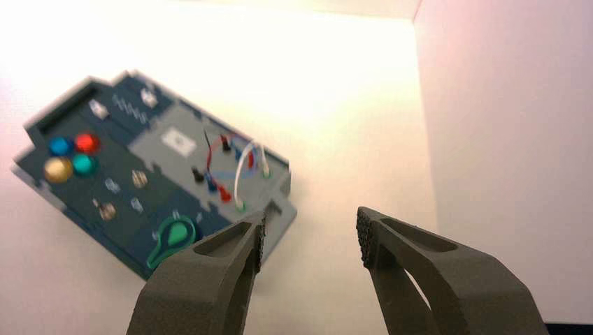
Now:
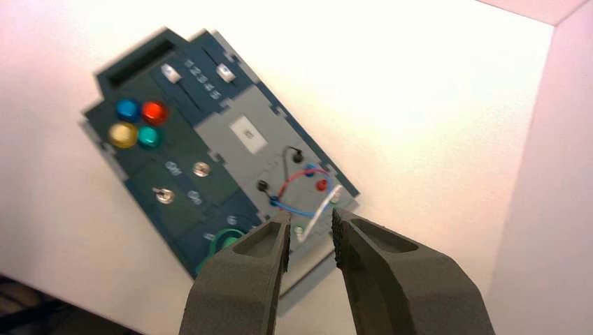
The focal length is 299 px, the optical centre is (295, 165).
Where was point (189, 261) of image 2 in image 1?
[139, 263]
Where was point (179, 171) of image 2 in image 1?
[118, 187]
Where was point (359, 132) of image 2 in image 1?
[285, 129]
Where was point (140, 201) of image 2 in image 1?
[84, 224]
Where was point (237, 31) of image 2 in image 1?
[159, 77]
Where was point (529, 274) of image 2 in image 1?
[457, 194]
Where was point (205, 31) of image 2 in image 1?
[126, 72]
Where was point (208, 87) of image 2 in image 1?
[135, 113]
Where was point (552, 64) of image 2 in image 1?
[420, 43]
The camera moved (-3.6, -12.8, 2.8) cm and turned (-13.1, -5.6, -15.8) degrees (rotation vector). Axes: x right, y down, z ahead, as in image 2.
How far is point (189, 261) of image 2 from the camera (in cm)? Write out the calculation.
Match in image 1: (139, 263)
Lens distortion: small
Without the rotation = (139, 263) rotated by (13.1, 5.6, 15.8) degrees = (168, 151)
Shift in y = 151 - 261 = -110 px
Pixels from centre = 151 - 165 = -14 px
Depth = (focal length * move down - pixels from centre * move ahead) / shift = (299 * (-12.8) - (-14) * 2.8) / (-110) = (-3827.2 - (-39.2)) / (-110) = -3788 / (-110) = 34.4 cm
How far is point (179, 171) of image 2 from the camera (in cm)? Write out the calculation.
Match in image 1: (118, 187)
Lens distortion: small
Without the rotation = (118, 187) rotated by (13.1, 5.6, 15.8) degrees = (161, 75)
Shift in y = 75 - 171 = -96 px
Pixels from centre = 75 - 165 = -90 px
Depth = (focal length * move down - pixels from centre * move ahead) / shift = (299 * (-12.8) - (-90) * 2.8) / (-96) = (-3827.2 - (-252)) / (-96) = -3575.2 / (-96) = 37.2 cm
